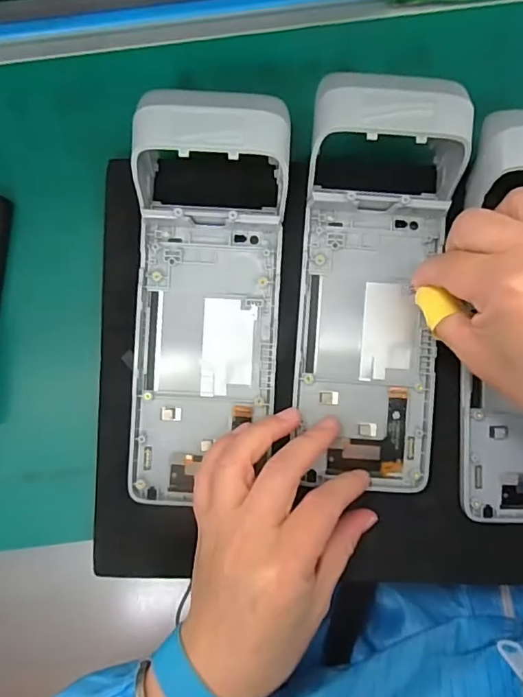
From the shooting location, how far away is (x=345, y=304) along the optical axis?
295 mm

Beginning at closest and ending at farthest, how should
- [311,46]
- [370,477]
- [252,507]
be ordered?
[252,507], [370,477], [311,46]

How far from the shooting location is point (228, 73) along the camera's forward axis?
1.048 feet

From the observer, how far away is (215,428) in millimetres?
291

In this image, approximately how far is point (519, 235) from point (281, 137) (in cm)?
12.3

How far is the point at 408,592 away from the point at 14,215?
14.39 inches

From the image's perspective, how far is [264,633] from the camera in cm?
23.5

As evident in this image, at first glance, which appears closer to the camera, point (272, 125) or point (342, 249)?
point (272, 125)

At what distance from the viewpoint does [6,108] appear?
31.6 centimetres

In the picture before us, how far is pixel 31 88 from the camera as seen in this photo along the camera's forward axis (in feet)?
1.039

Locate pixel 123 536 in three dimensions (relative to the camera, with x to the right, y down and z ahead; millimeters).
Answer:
(-80, 110, 296)

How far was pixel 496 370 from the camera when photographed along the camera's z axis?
0.760 feet

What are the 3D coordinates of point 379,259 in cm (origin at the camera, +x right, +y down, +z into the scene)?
(6.8, -5.1, 29.3)

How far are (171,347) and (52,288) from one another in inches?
3.53

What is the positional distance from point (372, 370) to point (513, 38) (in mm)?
232

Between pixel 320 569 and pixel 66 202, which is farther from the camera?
pixel 66 202

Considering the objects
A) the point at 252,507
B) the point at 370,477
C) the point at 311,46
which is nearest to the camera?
the point at 252,507

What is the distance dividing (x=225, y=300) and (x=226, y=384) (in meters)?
0.049

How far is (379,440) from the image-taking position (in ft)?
0.956

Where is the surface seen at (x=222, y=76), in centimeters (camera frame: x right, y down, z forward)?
(-2.5, -17.1, 31.9)

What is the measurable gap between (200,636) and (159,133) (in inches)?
9.92

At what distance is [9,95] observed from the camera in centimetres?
31.6
